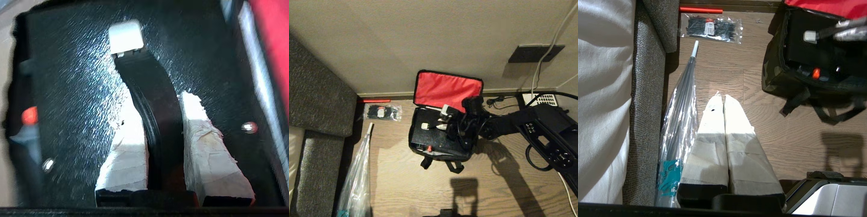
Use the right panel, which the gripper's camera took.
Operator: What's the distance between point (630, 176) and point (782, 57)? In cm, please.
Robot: It comes to 48.1 centimeters.
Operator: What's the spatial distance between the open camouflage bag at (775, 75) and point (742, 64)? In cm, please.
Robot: They're about 17.6 centimeters apart.
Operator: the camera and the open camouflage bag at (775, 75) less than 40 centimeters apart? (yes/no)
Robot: No.
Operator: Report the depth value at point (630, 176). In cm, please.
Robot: It's roughly 32.2 centimeters from the lens.
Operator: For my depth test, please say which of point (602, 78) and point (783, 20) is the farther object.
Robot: The farther one is point (783, 20).
